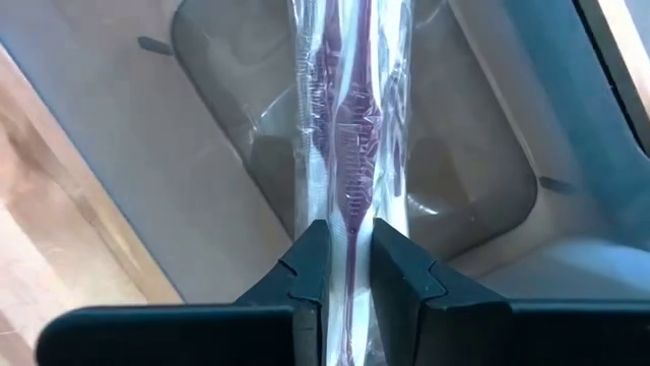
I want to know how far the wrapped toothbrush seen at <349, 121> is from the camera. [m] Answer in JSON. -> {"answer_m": 0.10}
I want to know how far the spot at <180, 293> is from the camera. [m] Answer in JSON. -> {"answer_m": 0.18}
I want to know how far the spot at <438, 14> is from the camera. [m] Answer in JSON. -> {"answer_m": 0.15}
